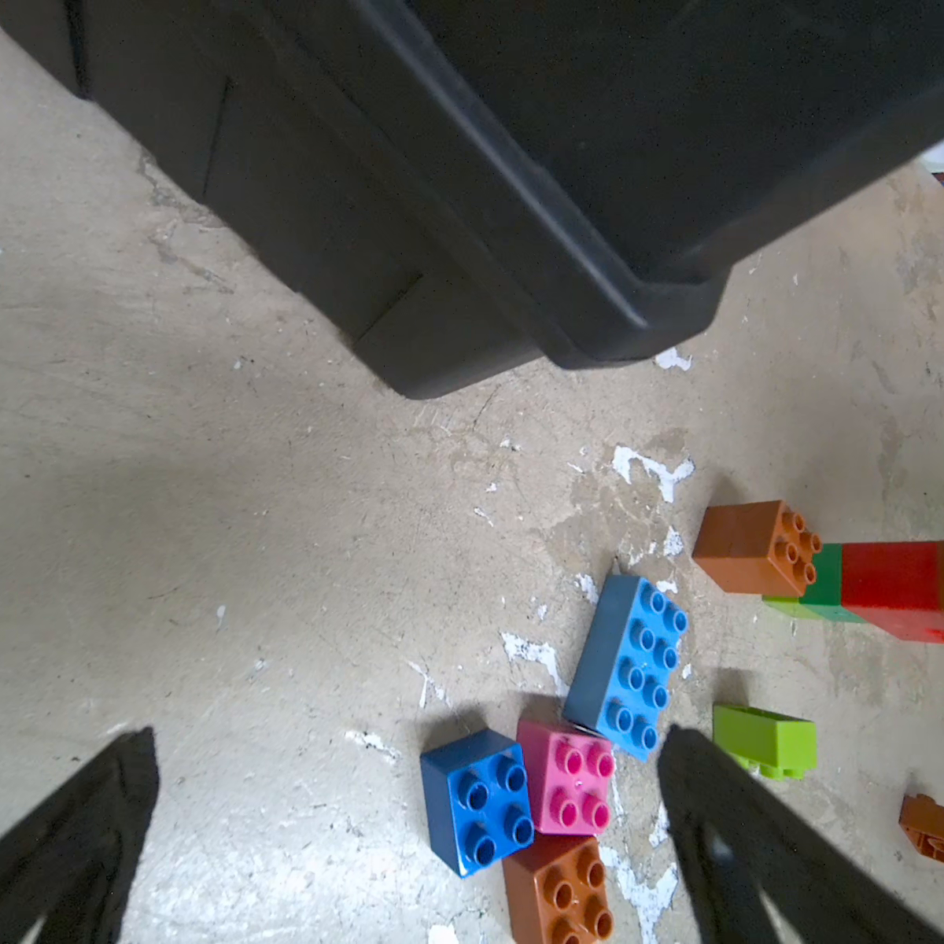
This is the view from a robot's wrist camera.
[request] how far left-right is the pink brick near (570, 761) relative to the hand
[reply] Right by 0.058 m.
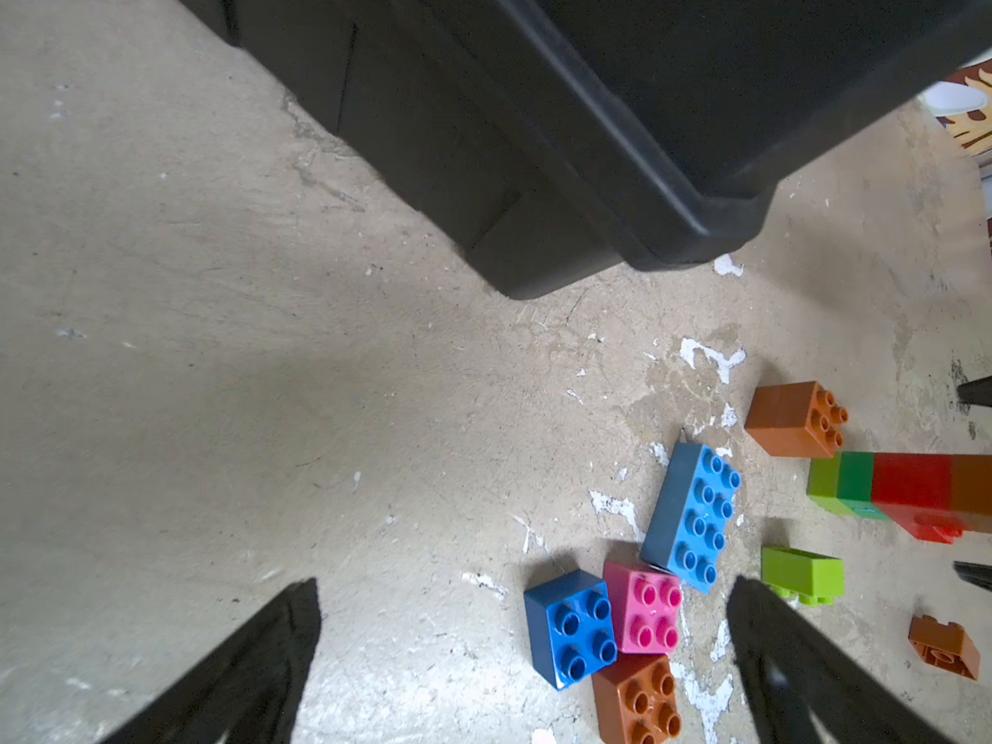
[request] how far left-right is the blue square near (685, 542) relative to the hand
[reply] Right by 0.077 m.
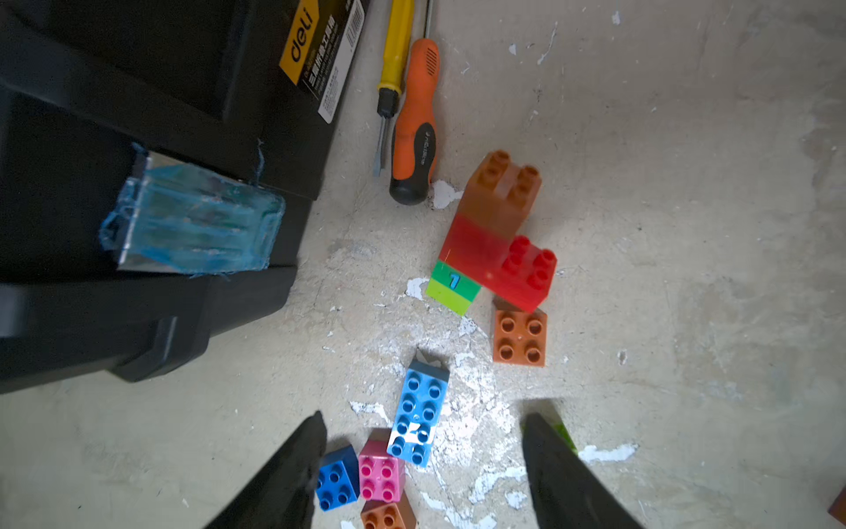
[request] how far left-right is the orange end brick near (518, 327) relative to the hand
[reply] Right by 0.060 m.
